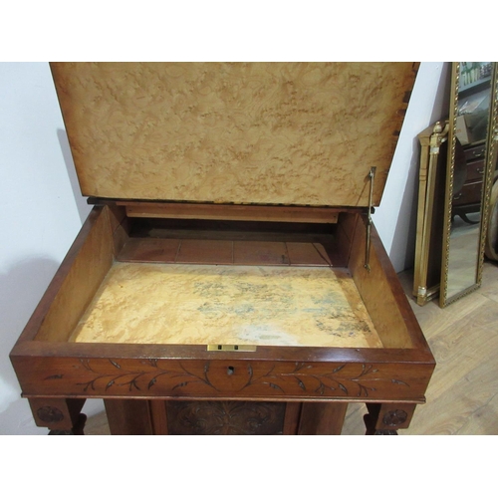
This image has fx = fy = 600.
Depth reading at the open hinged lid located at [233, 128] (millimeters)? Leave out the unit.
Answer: 906
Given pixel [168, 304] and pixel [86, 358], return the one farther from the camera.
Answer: pixel [168, 304]
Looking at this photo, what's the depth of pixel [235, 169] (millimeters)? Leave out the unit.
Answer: 939
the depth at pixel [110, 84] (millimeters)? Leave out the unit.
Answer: 869
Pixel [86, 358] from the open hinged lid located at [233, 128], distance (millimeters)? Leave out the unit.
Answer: 395
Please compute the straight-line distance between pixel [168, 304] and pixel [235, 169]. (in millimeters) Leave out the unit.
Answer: 234
